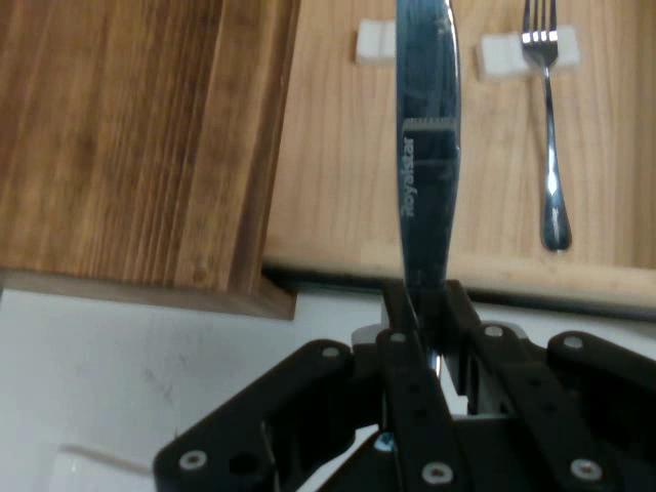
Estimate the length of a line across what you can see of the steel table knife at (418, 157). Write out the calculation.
Real size ~ 1.7 cm
Edge pixels: (397, 157), (459, 157)
Size in the image = 459 - 397 = 62 px
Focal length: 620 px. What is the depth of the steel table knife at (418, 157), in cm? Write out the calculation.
Depth = focal length * real size / size in the image = 620 * 1.7 / 62 = 17.0 cm
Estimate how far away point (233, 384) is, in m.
0.490
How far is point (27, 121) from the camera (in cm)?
41.5
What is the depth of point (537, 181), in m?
0.475
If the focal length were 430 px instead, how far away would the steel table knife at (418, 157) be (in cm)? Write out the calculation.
Depth = focal length * real size / size in the image = 430 * 1.7 / 62 = 11.8 cm
